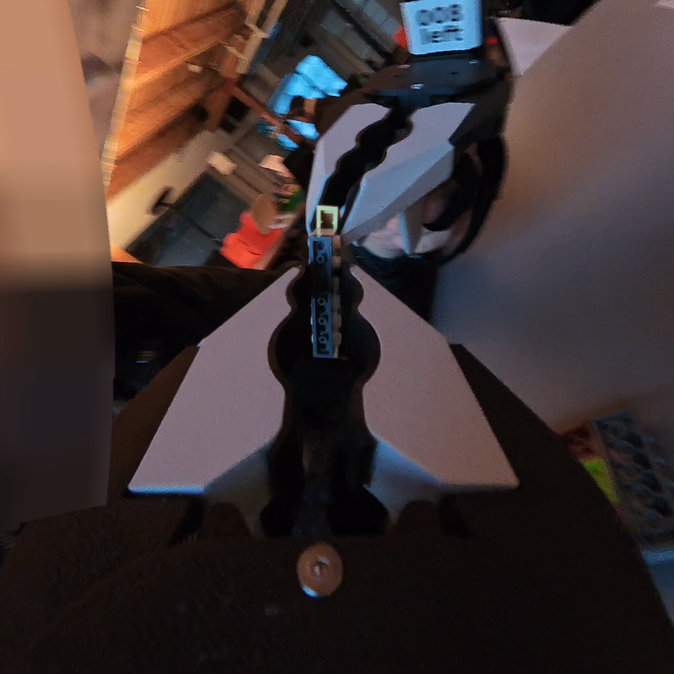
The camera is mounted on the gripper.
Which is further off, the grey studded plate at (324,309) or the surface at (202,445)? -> grey studded plate at (324,309)
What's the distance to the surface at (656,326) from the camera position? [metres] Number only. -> 0.173
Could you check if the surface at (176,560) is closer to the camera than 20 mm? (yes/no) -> no
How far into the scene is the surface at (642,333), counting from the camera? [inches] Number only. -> 6.9
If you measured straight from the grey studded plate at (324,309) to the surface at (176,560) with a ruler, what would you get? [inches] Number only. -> 4.0
